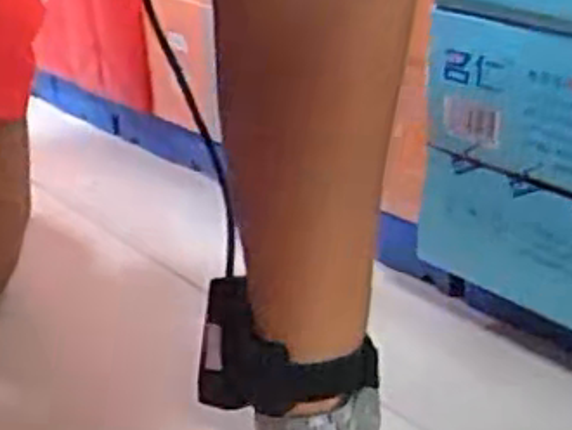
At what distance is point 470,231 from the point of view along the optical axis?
614 mm

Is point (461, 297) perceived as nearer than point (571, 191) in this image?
No

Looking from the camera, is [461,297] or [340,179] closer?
[340,179]

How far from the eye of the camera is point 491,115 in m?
0.58

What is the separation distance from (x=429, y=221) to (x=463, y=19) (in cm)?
13.4

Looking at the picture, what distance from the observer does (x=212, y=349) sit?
1.700 feet

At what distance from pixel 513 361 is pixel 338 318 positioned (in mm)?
264

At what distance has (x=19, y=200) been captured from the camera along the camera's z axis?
71.8 cm

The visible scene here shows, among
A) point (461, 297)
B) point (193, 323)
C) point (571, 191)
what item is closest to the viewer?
point (571, 191)

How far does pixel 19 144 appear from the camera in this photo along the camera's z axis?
2.320 feet

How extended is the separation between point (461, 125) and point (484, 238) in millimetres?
71

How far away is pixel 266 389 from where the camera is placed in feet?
1.60

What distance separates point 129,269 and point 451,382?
13.46 inches

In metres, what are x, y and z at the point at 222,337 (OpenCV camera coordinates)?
(-0.033, 0.064, 0.515)

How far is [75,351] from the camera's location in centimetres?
87.9

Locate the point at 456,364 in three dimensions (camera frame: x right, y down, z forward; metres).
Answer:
(0.123, 0.108, 0.701)

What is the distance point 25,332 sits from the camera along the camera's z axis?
2.944ft

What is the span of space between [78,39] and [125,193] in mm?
187

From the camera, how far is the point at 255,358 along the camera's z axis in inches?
19.61

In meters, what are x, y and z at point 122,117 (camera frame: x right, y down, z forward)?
(-0.170, -0.101, 1.078)

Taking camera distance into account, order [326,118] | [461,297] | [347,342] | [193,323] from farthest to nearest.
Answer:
1. [193,323]
2. [461,297]
3. [347,342]
4. [326,118]

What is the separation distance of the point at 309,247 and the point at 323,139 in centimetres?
4.9
